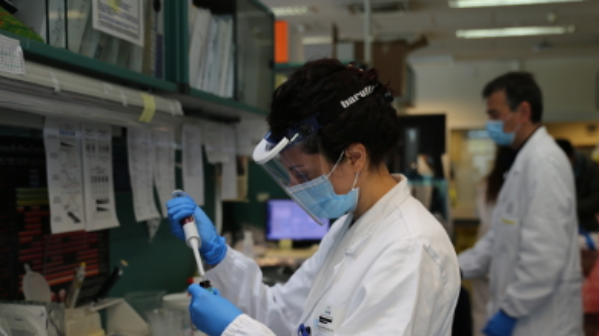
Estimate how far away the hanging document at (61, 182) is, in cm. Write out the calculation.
Edges: (61, 119), (66, 232)
Physical span ≈ 28.6 cm
Apparent span = √((66 - 61)² + (232 - 119)²) = 113 px
Focal length ≈ 650 px
Depth = focal length × physical span / apparent span = 650 × 28.6 / 113 = 164.5 cm
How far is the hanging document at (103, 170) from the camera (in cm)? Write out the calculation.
Edges: (97, 123), (101, 229)
Physical span ≈ 29.4 cm
Apparent span = √((101 - 97)² + (229 - 123)²) = 106 px
Depth = focal length × physical span / apparent span = 650 × 29.4 / 106 = 180.3 cm
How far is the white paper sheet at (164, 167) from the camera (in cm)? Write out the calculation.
Edges: (164, 128), (163, 216)
Physical span ≈ 28.8 cm
Apparent span = √((164 - 163)² + (216 - 128)²) = 88 px
Depth = focal length × physical span / apparent span = 650 × 28.8 / 88 = 212.7 cm
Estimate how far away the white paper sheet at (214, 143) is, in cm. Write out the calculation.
Edges: (211, 123), (214, 163)
Physical span ≈ 15.7 cm
Apparent span = √((214 - 211)² + (163 - 123)²) = 40 px
Depth = focal length × physical span / apparent span = 650 × 15.7 / 40 = 255.1 cm
